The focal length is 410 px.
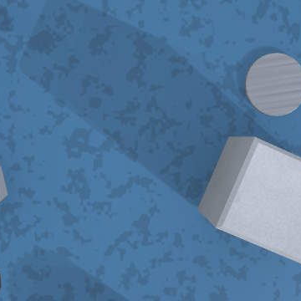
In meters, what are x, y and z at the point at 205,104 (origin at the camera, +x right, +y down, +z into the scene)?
(0.022, -0.018, 0.163)

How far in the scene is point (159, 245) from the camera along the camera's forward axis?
0.536ft

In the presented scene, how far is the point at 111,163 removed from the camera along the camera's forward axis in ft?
0.529

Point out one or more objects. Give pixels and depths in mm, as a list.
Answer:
- block (281, 202): 129 mm
- coin (275, 84): 162 mm

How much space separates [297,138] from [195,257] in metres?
0.063

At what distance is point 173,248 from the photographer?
164 mm

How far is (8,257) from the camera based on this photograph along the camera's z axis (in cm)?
16.0

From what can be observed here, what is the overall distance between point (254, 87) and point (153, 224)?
0.220 feet

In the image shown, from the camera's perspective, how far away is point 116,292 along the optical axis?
0.535 ft

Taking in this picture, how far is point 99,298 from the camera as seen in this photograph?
16.3 cm

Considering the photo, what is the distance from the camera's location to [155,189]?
0.534 ft

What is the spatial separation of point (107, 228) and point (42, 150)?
39 mm

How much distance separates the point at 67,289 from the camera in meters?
0.162

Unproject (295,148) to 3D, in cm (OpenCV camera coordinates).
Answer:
(5.9, -0.1, 16.6)

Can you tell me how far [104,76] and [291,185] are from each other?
0.261 ft
